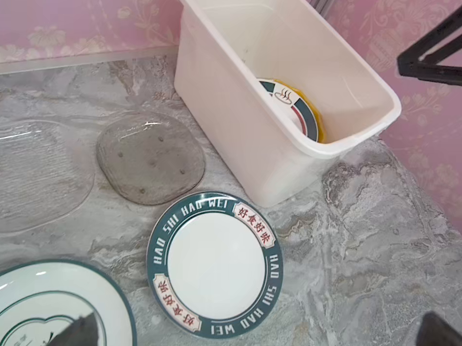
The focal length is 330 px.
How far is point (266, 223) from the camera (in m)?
0.483
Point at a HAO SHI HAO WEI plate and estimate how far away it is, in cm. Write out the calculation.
Location: (213, 249)
Opposite edges: (147, 265), (282, 265)
Span in pixels = 282 - 147 = 135 px
Physical span: about 17.8 cm
Depth = focal length * physical span / span in pixels = 330 * 17.8 / 135 = 43.5 cm
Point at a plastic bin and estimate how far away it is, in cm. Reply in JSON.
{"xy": [252, 31], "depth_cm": 63.6}
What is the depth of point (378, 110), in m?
0.514
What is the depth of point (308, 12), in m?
0.567
